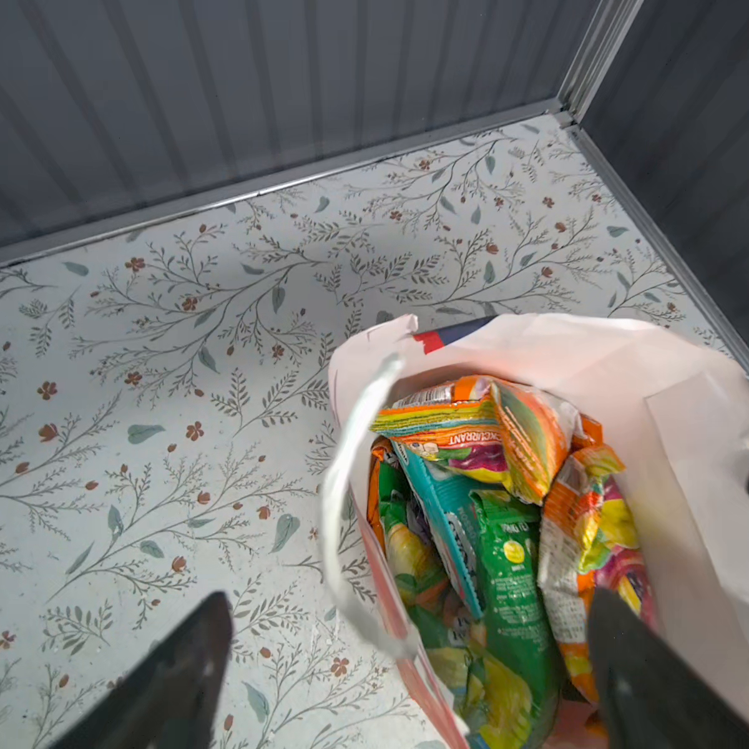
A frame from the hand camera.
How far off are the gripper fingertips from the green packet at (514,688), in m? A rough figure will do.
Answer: 0.16 m
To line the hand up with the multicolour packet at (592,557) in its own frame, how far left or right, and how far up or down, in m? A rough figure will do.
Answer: 0.10 m to the right, 0.09 m down
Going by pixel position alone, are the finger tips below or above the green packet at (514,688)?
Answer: above
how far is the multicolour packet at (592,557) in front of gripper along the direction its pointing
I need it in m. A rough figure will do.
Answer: 0.10 m
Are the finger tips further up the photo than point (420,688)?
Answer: yes
